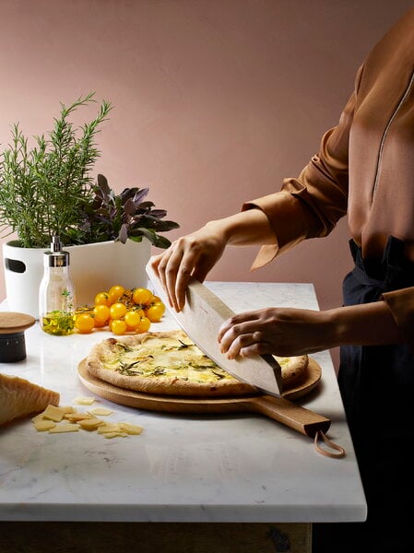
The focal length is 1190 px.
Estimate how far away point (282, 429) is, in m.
1.47
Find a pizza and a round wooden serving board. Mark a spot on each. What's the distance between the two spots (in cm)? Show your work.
Pizza: pixel (172, 367), depth: about 161.0 cm
Round wooden serving board: pixel (221, 403), depth: about 149.9 cm
Offset in the image plane: about 7.5 cm
Depth offset = 161.0 - 149.9 = 11.1 cm
Straight-line distance = sqrt(offset in the image plane^2 + depth offset^2) = sqrt(7.5^2 + 11.1^2) = 13.4 cm
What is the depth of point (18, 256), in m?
1.98
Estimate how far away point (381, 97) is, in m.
1.63
